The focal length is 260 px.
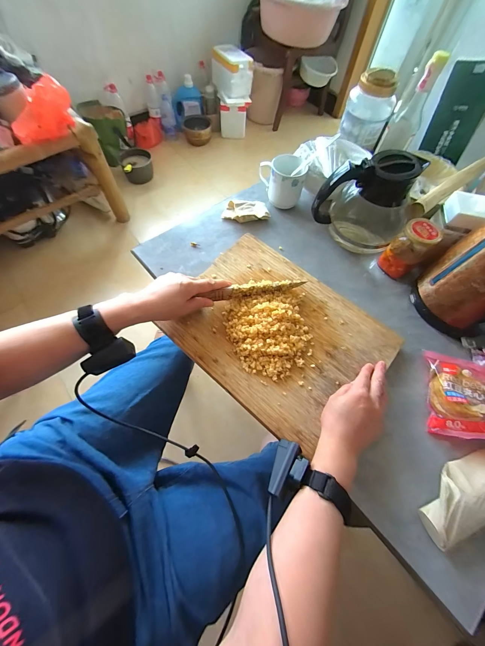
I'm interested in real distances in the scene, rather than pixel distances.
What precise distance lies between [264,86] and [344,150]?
1508mm

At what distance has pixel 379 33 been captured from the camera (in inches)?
64.46

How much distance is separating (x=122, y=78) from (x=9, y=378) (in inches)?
71.57

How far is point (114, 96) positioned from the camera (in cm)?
137.9

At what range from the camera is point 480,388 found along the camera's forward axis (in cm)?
39.5

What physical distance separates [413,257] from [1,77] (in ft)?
4.715

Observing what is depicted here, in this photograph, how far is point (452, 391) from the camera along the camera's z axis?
15.53 inches

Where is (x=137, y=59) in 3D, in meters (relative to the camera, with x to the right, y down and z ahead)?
(-0.575, -1.446, 1.401)

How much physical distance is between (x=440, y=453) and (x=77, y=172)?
1925 millimetres

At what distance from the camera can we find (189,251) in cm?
55.0

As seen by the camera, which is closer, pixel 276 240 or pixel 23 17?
pixel 276 240

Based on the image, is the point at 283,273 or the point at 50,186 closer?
the point at 283,273

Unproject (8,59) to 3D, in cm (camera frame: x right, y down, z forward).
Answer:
(-89.4, -100.6, 97.4)

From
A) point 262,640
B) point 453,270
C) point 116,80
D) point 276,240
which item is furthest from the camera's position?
point 116,80

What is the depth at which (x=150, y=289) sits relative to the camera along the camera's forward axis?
397mm

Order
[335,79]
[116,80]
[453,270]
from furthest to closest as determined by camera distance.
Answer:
[335,79] > [116,80] > [453,270]

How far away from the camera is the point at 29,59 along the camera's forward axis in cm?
106.8

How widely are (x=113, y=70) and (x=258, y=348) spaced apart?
1.836 m

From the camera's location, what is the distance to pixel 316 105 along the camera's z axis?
1.946 meters

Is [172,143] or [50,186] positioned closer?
[50,186]

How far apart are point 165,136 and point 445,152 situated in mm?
1634

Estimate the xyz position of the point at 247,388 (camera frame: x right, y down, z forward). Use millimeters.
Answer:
(7, 104, 406)

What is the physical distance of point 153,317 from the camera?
1.288 ft
